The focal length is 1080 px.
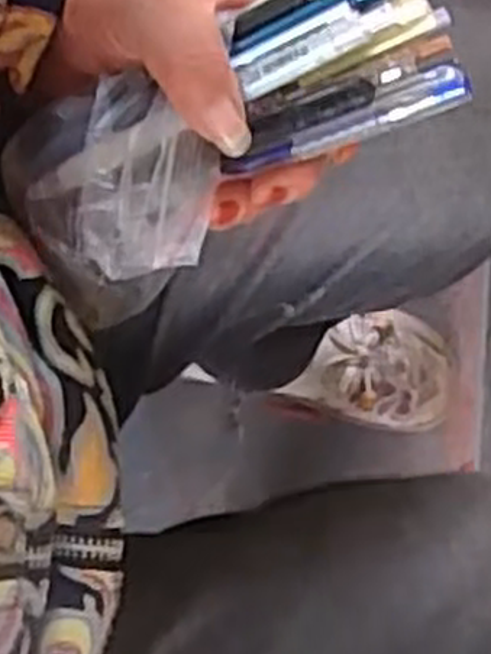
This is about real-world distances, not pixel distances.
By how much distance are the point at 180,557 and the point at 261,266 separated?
4.82 inches

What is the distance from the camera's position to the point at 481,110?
399 millimetres

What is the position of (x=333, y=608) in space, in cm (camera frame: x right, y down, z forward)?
(3.3, 10.3, 42.4)

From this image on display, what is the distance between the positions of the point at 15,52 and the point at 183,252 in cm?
9.6

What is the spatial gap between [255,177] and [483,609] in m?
0.191

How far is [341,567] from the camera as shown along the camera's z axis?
1.425 ft

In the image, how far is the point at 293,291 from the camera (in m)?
0.455

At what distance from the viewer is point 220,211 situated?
0.349m

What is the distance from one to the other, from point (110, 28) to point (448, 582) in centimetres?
24.3

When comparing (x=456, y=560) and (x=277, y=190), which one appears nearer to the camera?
(x=277, y=190)

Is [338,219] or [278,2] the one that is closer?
[278,2]

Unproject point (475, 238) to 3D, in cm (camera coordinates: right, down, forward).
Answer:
(9.5, -3.7, 44.3)

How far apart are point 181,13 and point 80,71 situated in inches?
1.81

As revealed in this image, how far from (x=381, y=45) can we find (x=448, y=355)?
0.519m

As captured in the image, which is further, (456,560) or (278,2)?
(456,560)

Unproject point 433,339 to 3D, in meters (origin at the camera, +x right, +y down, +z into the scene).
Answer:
(0.144, 0.009, 0.833)

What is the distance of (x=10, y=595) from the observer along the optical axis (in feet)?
0.784

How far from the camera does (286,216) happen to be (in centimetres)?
42.1

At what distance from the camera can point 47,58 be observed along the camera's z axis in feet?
1.181

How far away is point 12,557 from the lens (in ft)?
0.773

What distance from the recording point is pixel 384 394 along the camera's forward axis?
0.803 m
